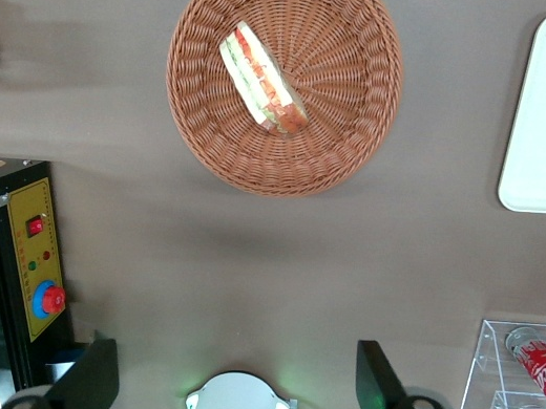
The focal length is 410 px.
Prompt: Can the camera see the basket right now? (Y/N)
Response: Y

